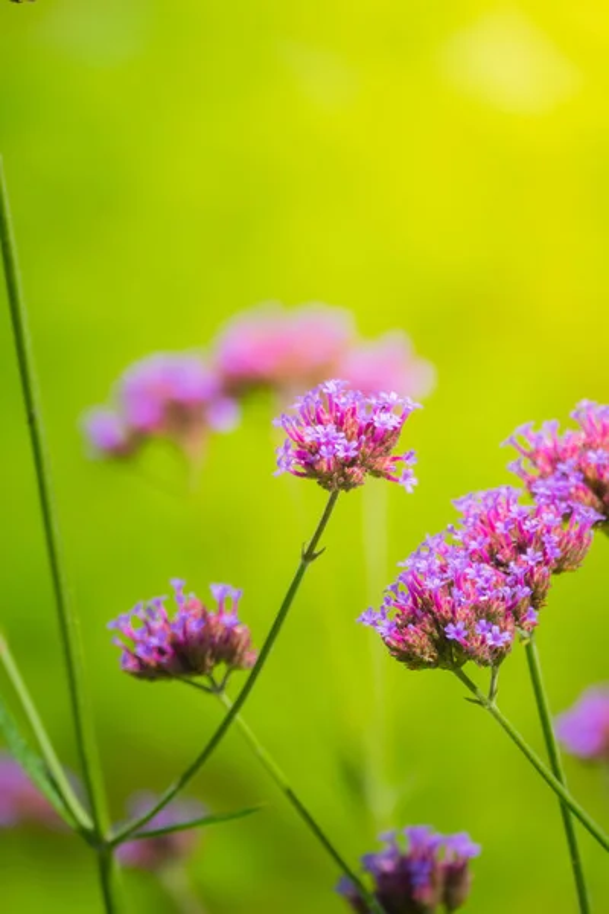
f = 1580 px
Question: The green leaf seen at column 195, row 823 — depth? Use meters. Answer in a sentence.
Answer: The camera sees the green leaf seen at column 195, row 823 at a depth of 0.317 m.

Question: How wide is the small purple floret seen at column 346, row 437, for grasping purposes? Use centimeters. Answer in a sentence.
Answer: Edge to edge, the small purple floret seen at column 346, row 437 spans 2.7 cm.

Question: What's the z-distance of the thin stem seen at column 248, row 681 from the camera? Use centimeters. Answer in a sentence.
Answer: The camera sees the thin stem seen at column 248, row 681 at a depth of 29.3 cm.

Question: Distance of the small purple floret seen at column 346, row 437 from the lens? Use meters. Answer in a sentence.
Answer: From the lens, the small purple floret seen at column 346, row 437 is about 0.304 m away.

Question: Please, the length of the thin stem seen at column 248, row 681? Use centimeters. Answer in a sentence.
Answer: Physically, the thin stem seen at column 248, row 681 is about 7.6 cm in length.

